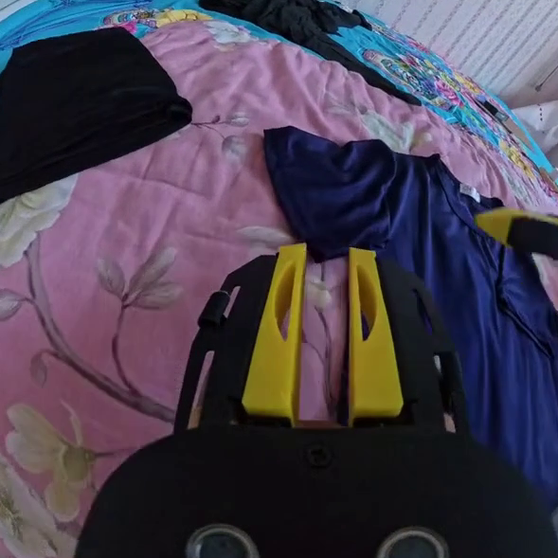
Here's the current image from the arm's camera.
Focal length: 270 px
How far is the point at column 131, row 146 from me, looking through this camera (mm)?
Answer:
217
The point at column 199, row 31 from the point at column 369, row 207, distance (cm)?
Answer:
43.8
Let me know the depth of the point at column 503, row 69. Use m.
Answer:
0.926
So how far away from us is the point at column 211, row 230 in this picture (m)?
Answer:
0.202
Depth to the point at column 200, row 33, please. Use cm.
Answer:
32.9
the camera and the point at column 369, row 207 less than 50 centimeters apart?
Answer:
Yes.
